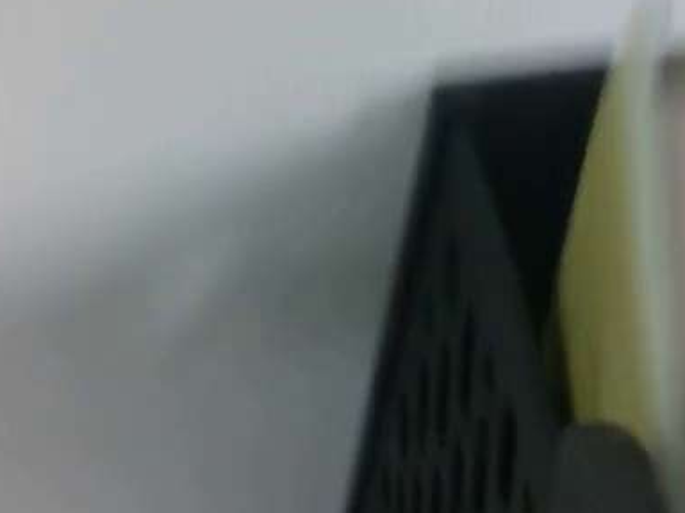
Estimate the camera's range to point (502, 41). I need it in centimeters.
25 centimeters
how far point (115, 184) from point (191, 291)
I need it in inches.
2 inches
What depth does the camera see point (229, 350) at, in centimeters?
32 centimeters
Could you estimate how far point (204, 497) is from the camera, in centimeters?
39 centimeters
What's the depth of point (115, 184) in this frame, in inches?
10 inches
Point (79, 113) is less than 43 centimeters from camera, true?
yes
